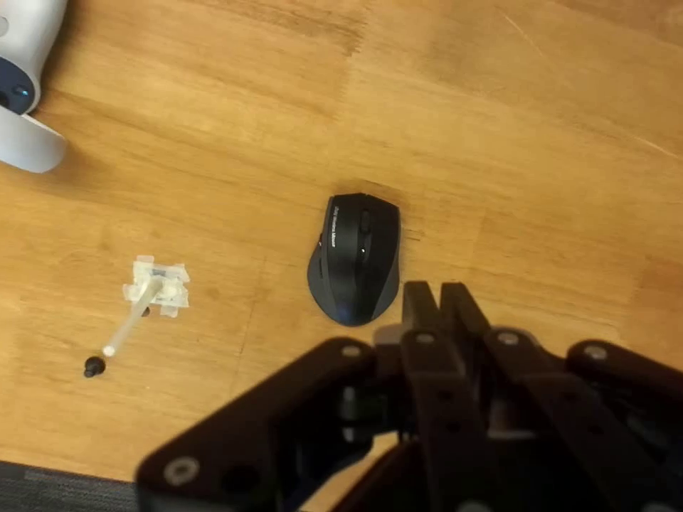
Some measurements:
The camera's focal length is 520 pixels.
Who's farther from the camera here, the black computer mouse at (354,254) or the spot at pixel (677,283)?
Options: the black computer mouse at (354,254) | the spot at pixel (677,283)
the spot at pixel (677,283)
The spot at pixel (345,375) vs the spot at pixel (435,26): is the first one nearer the camera?
Options: No | Yes
Yes
Where along the depth axis is the spot at pixel (637,211), counting from the camera?
Options: 0.67 m | 0.27 m | 0.42 m
0.42 m
Where along the depth axis is the spot at pixel (610,491), counting from the camera?
Options: 0.05 m | 0.07 m | 0.10 m
0.07 m
